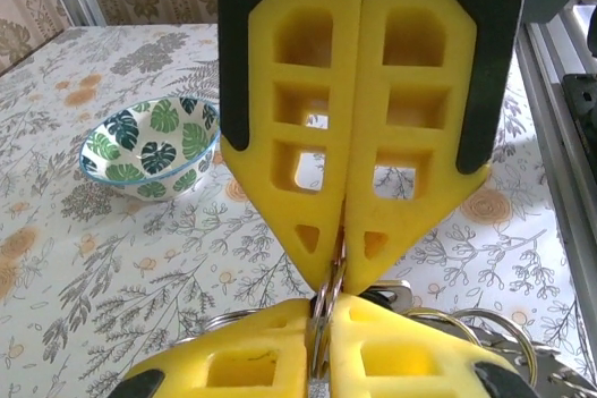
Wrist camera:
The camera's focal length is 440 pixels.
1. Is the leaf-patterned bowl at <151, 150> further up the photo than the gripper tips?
Yes.
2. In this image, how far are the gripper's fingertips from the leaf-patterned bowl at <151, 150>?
Estimated at 14.7 in.
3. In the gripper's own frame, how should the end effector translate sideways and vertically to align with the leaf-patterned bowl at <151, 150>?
It's 6.2 in to the left and 4.4 in down in the gripper's frame.
